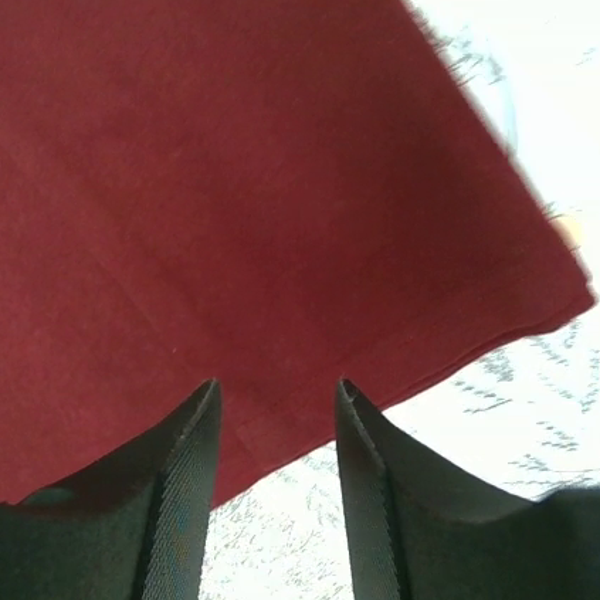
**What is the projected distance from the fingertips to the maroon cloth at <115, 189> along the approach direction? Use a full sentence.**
Only counting the approach direction, the maroon cloth at <115, 189> is forward of the fingertip plane by 3.1 inches.

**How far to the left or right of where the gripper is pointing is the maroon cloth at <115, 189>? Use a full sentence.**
The left/right displacement of the maroon cloth at <115, 189> relative to the tool tip is 2.2 inches to the left.

